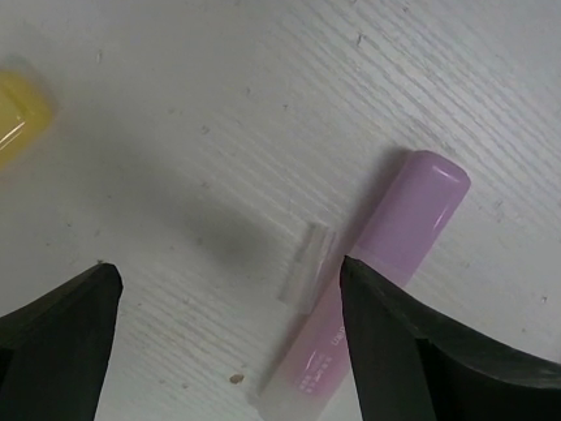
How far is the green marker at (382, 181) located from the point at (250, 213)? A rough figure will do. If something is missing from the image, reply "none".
none
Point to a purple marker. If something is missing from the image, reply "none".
(409, 217)
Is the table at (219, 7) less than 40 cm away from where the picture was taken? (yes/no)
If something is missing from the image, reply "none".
Yes
